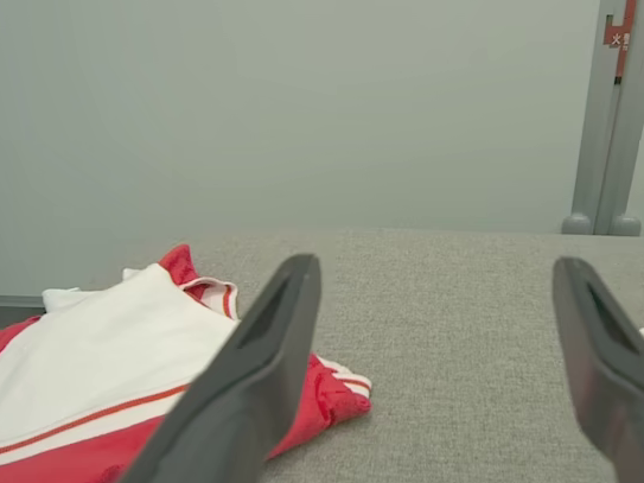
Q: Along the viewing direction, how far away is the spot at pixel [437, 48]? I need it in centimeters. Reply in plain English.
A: The depth of the spot at pixel [437, 48] is 69.5 centimeters.
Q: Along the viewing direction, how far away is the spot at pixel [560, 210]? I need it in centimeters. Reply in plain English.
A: The depth of the spot at pixel [560, 210] is 75.7 centimeters.
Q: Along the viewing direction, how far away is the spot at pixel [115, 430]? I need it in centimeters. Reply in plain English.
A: The depth of the spot at pixel [115, 430] is 24.5 centimeters.
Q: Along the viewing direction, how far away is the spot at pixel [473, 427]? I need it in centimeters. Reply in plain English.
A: The depth of the spot at pixel [473, 427] is 26.2 centimeters.
